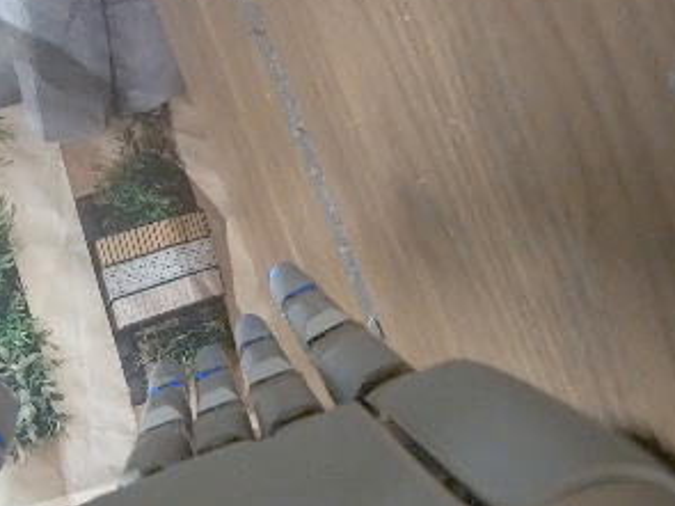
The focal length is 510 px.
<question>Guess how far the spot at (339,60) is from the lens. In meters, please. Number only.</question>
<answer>0.238</answer>
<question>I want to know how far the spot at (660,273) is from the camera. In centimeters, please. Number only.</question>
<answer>13.9</answer>
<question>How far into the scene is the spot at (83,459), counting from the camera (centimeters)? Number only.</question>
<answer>44.7</answer>
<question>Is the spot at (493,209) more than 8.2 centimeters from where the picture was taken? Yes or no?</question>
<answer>yes</answer>
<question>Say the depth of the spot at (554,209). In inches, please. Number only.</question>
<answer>6.3</answer>
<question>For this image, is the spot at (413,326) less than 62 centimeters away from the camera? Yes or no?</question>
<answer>yes</answer>
